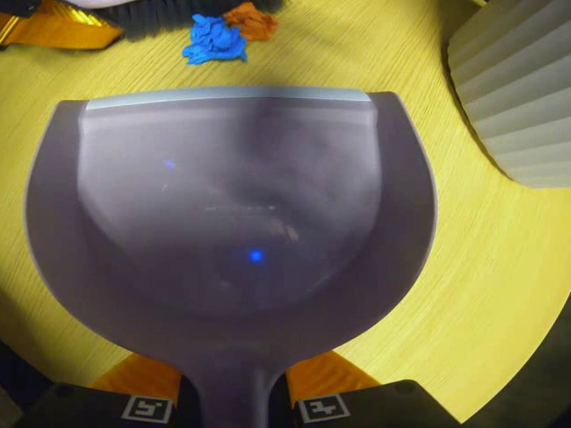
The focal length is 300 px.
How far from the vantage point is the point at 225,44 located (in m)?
0.176

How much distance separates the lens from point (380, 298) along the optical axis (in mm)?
122

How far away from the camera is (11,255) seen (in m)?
0.154

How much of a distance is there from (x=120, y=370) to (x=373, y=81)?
257mm

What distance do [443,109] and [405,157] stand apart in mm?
110

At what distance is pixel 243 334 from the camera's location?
0.122 m

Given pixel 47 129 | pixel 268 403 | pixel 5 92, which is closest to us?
pixel 268 403

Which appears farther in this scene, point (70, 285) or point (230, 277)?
point (230, 277)

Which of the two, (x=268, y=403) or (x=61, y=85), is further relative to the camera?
(x=61, y=85)

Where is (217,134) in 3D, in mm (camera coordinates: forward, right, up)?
(155, -38, 52)

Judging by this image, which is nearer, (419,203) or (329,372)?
(329,372)

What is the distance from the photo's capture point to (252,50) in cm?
18.7

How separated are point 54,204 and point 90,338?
0.129 m

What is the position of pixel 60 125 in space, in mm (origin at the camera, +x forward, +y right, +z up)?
(120, -127, 58)

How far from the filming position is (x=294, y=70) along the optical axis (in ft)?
0.624

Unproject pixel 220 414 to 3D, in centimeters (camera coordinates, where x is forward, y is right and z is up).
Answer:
(7.2, -1.7, -7.7)

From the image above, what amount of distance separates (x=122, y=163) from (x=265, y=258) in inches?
4.09

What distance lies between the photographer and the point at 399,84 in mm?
201

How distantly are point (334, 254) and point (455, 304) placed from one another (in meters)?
0.138

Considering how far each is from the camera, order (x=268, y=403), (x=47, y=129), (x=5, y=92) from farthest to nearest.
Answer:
(x=5, y=92) → (x=47, y=129) → (x=268, y=403)

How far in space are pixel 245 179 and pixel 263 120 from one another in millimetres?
42

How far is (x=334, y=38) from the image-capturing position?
196 millimetres

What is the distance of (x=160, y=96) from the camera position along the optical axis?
0.475 ft
